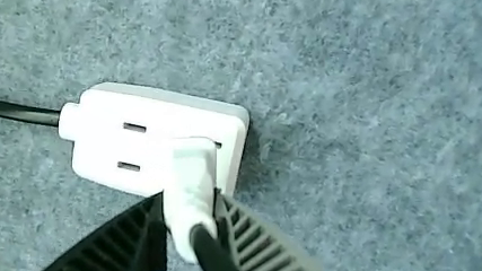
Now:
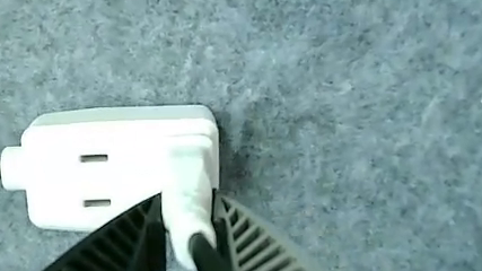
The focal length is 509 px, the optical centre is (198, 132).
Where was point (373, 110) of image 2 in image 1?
[394, 144]
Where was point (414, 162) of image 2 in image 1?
[425, 194]
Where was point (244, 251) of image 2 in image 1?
on the gripper
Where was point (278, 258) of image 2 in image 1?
on the gripper
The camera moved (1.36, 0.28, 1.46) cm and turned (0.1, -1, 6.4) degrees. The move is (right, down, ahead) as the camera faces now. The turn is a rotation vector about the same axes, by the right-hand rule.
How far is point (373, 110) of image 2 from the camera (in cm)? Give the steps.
In image 1: (394, 144)
Lens distortion: small
Without the rotation = (394, 144) rotated by (-0.1, 1, -6.4) degrees = (404, 122)
Parallax in x = 404 − 373 = 31 px
Pixels from centre = 404 − 198 = 206 px
Depth = (focal length × move right − pixels from centre × move ahead) / parallax = (509 × 1.36 − 206 × 1.46) / 31 = (692.24 − 300.76) / 31 = 391.48 / 31 = 12.6 cm
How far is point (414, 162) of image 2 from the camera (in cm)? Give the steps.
In image 1: (425, 194)
Lens distortion: small
Without the rotation = (425, 194) rotated by (-0.1, 1, -6.4) degrees = (441, 169)
Parallax in x = 441 − 414 = 27 px
Pixels from centre = 441 − 198 = 243 px
Depth = (focal length × move right − pixels from centre × move ahead) / parallax = (509 × 1.36 − 243 × 1.46) / 27 = (692.24 − 354.78) / 27 = 337.46 / 27 = 12.5 cm
